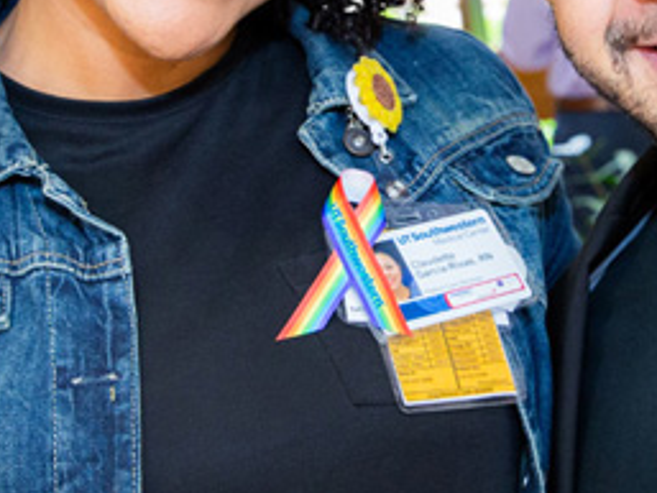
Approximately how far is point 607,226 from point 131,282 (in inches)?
23.0

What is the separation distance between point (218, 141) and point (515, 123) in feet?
1.29

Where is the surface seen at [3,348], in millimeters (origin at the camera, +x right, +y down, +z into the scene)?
(-337, 104, 1479)

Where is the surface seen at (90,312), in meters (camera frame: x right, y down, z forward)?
(-0.25, 0.07, 1.48)

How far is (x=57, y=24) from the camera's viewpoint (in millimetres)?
1607

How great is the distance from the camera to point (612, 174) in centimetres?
419

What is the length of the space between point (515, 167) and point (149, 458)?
1.97 ft

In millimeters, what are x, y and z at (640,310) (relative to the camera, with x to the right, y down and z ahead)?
(368, 76, 1593)

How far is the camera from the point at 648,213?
1.69m

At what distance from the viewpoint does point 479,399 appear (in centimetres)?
152

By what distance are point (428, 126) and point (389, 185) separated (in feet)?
0.37

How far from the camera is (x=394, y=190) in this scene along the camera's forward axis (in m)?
1.65

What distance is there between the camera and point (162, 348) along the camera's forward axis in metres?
1.48

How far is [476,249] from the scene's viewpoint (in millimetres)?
1627

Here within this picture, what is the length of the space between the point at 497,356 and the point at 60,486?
19.4 inches

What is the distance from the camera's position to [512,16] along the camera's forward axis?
14.2ft

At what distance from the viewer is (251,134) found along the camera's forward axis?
164 centimetres

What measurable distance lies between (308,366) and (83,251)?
0.27m
